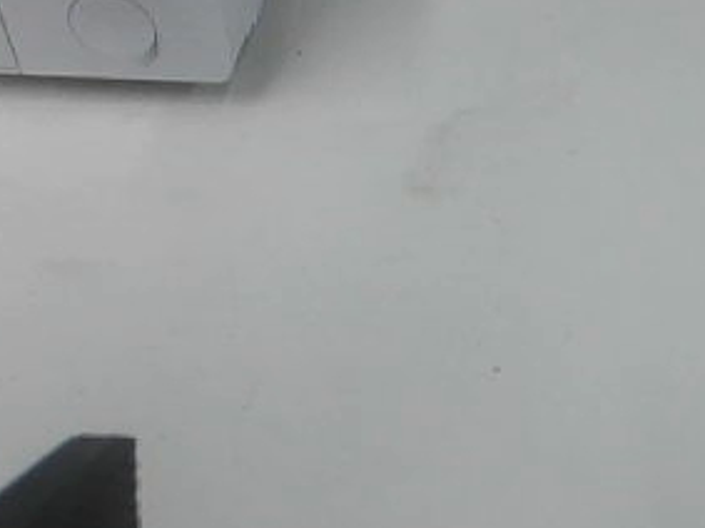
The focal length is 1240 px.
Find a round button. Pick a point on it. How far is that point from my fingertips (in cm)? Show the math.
Where the fingertips would meet: at (482, 520), depth ≈ 12.0 cm
Round button: at (113, 23), depth ≈ 51.8 cm
Ahead = object depth − fingertip depth = 51.8 − 12.0 = 39.8 cm
Right of the fingertips ≈ -15.3 cm
Down from the fingertips ≈ -10.4 cm
Straight-line distance = √(ahead² + right² + down²) = √(39.8² + (-15.3)² + (-10.4)²) = 43.9 cm
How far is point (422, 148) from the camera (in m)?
0.539
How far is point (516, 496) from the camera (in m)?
0.425
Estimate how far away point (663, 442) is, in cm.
44.1
